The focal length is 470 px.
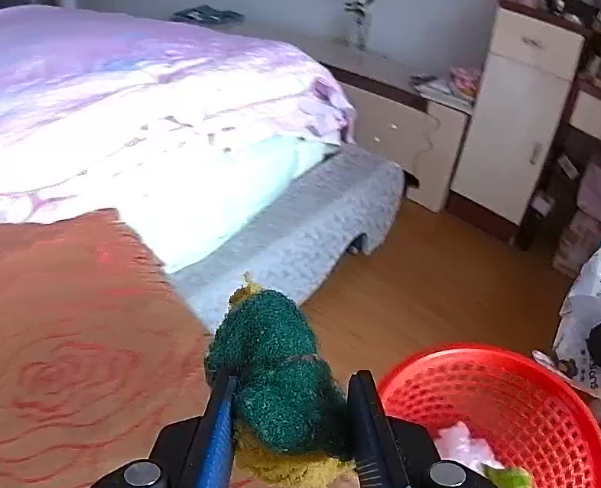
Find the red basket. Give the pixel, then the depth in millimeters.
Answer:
[550,414], 352 millimeters

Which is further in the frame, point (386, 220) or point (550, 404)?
point (386, 220)

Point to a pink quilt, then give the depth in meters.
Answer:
(107, 101), 0.703 meters

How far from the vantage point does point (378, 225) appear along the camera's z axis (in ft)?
4.301

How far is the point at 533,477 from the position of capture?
0.357m

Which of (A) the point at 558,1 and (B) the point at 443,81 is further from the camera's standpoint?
(B) the point at 443,81

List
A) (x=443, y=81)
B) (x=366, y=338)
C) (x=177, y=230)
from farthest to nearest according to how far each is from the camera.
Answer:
(x=443, y=81) → (x=366, y=338) → (x=177, y=230)

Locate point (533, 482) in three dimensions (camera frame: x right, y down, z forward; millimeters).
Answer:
(216, 215, 355)

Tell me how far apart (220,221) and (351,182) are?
383 millimetres

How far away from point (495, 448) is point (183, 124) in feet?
2.275

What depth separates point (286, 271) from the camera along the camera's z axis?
1023 mm

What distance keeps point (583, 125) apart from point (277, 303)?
1.418m

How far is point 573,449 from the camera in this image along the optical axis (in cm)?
32.1

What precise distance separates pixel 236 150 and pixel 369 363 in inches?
22.25

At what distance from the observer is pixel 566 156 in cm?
150.8

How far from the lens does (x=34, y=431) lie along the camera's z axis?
21.6cm

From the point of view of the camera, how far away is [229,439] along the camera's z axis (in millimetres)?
101

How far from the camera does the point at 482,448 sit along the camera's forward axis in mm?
376

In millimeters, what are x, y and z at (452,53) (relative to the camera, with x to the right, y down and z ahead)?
(628, -794, 1774)
